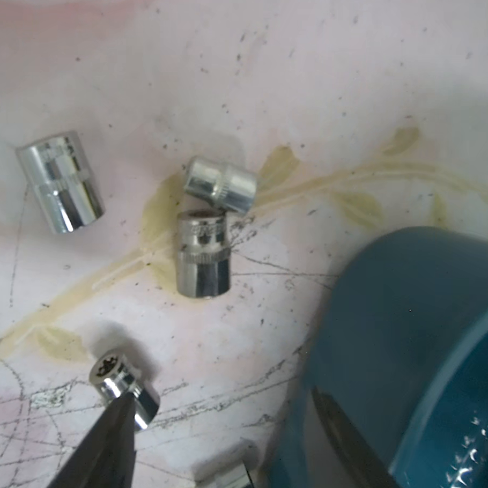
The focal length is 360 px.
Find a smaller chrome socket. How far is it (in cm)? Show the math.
Pixel: (116, 379)
Opposite edges: (97, 360), (152, 419)
Apparent size = √((152 − 97)² + (419 − 360)²) = 81 px
Physical size ≈ 3.0 cm
Depth = focal length × physical size ÷ apparent size = 360 × 3.0 ÷ 81 = 13.3 cm
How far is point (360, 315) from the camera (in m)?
0.131
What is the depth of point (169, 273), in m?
0.138
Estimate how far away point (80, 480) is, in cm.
6.7
